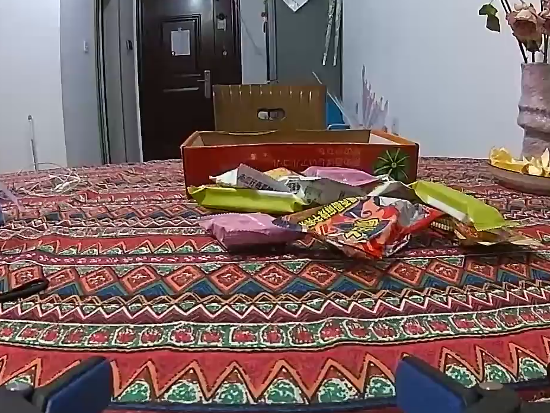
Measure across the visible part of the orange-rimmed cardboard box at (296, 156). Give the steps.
Real span ~ 32.8 cm
Edges: (182, 159), (418, 154)
Span in the image = sqrt((418 - 182)**2 + (159 - 154)**2) = 236 px
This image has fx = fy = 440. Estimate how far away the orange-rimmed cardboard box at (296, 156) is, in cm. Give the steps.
Depth = focal length * real span / span in the image = 440 * 32.8 / 236 = 61.2 cm
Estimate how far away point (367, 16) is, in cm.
238.1
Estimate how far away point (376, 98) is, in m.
2.396
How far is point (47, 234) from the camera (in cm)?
45.7
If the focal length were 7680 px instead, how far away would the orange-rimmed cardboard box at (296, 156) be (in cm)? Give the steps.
Depth = focal length * real span / span in the image = 7680 * 32.8 / 236 = 1067.4 cm
